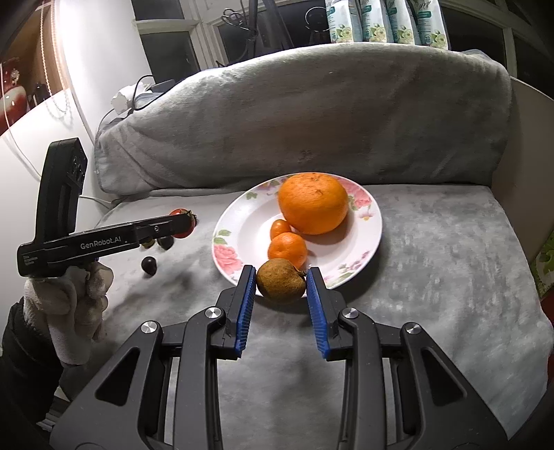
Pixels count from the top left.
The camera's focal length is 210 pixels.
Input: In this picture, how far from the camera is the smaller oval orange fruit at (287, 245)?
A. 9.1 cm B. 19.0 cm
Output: B
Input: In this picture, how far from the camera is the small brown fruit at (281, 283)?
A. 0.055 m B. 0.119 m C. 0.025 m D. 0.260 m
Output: B
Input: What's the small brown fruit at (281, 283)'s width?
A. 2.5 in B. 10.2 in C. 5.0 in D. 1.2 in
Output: D
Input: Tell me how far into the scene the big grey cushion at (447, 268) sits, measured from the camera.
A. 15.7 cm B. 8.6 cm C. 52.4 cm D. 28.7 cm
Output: A
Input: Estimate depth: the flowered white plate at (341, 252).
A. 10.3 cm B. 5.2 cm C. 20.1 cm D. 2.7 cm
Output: C
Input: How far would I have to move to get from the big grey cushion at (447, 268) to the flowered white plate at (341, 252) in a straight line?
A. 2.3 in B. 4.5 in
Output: B
